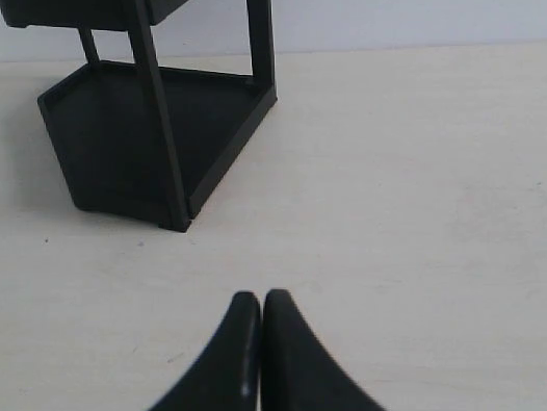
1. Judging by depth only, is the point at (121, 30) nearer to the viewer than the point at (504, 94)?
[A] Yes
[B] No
[A] Yes
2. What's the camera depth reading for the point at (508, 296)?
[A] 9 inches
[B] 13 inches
[B] 13 inches
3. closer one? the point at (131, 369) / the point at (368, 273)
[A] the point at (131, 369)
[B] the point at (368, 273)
[A] the point at (131, 369)
